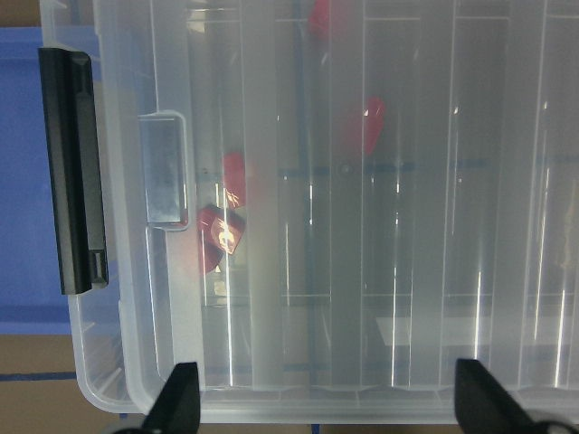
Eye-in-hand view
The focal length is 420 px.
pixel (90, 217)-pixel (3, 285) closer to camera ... Pixel (90, 217)
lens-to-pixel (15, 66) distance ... 45.5 cm
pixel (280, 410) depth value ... 28.9 cm
